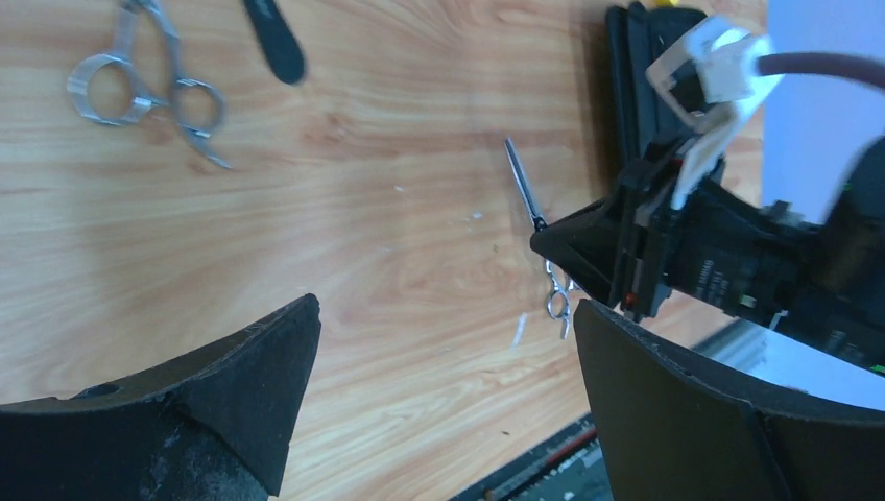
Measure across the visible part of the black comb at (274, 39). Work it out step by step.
Physical span ≈ 1.9 cm
Edges: (260, 46), (291, 32)
Span in the image = √((291 - 260)² + (46 - 32)²) = 34 px
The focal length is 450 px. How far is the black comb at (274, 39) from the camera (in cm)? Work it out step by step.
Distance from the camera = focal length · physical span / span in the image = 450 · 1.9 / 34 = 25.1 cm
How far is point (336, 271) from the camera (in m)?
0.271
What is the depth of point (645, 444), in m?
0.097
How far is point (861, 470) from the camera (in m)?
0.050
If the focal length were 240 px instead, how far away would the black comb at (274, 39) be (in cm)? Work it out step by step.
Distance from the camera = focal length · physical span / span in the image = 240 · 1.9 / 34 = 13.4 cm
